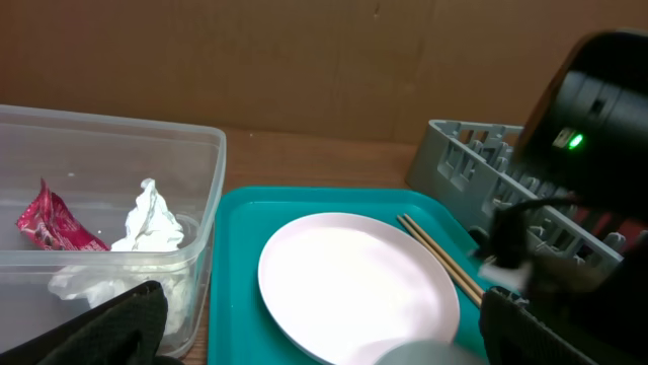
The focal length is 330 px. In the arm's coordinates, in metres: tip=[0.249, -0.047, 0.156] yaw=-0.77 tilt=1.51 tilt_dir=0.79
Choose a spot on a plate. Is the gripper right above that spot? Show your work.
Plate: at (358, 294)
Where the gripper would land: below the picture
Error right in the picture: about 0.065 m
Error up in the picture: about 0.150 m
Picture right, in the arm's axes = (cos(yaw), sin(yaw)) = (cos(-0.77), sin(-0.77)) = (0.718, -0.696)
Picture up, in the arm's axes = (-sin(yaw), cos(yaw)) = (0.696, 0.718)
Move = error right * picture right + error up * picture up = 0.065 * (0.718, -0.696) + 0.150 * (0.696, 0.718) = (0.151, 0.062) m
Target = tip + move = (0.249, -0.047) + (0.151, 0.062) = (0.400, 0.015) m
Length of the move = sqrt(0.151^2 + 0.062^2) = 0.163 m
Lined up (within 0.02 m)? 0.163 >= 0.02, so no
